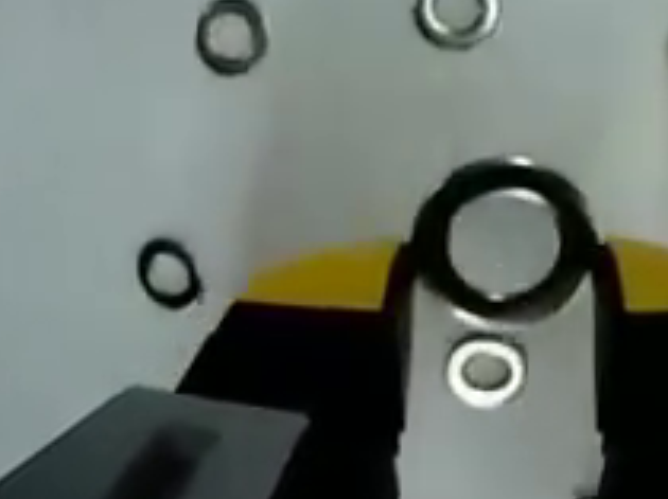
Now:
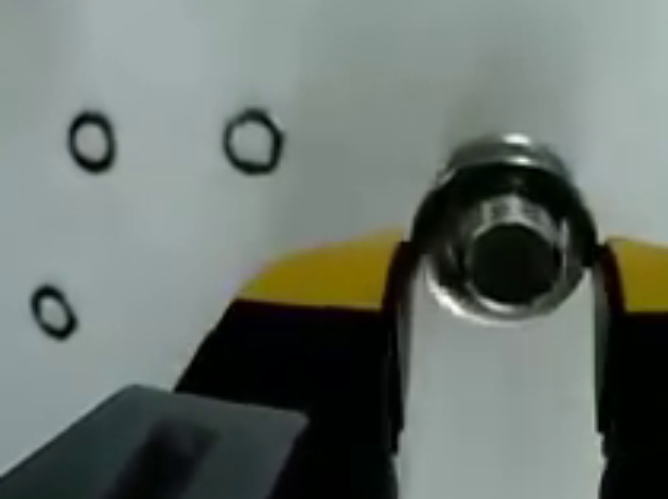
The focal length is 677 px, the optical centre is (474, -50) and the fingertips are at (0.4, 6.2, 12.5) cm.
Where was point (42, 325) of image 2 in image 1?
[152, 293]
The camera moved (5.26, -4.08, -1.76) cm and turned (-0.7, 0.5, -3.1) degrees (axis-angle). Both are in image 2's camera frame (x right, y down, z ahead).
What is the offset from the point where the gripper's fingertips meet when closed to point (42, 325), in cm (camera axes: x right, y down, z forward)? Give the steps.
In image 1: (152, 293)
Lens distortion: too large to triangulate
Depth by eye: about 16.1 cm
Right of the camera: about -14.0 cm
Down from the camera: about 12.2 cm
Offset = (right, down, depth) - fingertips = (-14.0, 12.2, 16.1) - (0.4, 6.2, 12.5) = (-14.4, 6.0, 3.6) cm
Between the fingers? no
